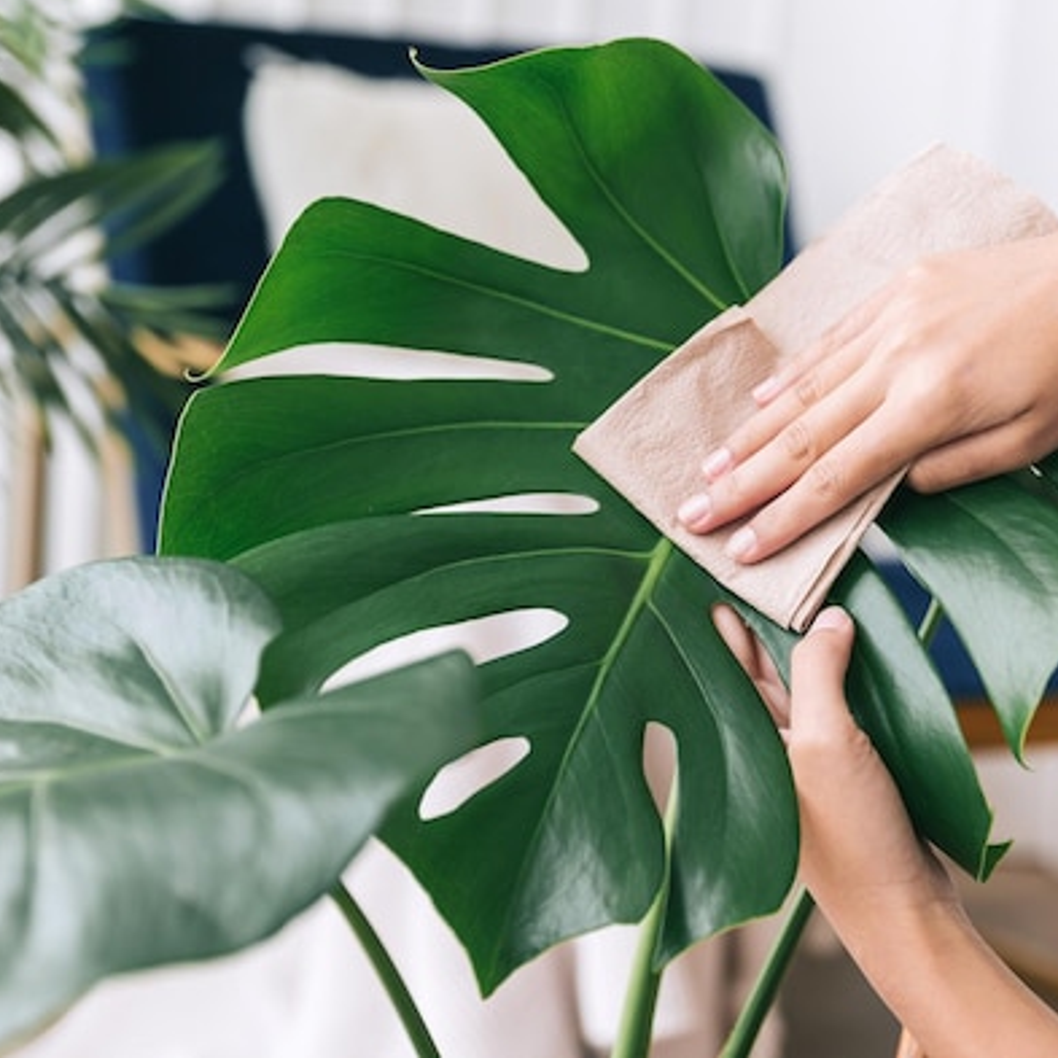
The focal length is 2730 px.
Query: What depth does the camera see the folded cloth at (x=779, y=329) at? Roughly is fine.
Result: 103 centimetres
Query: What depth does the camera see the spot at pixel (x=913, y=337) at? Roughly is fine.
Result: 95 centimetres
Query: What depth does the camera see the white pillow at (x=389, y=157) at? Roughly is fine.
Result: 216 centimetres
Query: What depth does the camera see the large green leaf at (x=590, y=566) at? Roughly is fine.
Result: 98 centimetres
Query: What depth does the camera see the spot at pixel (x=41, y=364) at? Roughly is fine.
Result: 172 centimetres
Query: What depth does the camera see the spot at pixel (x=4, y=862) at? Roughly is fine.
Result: 74 centimetres
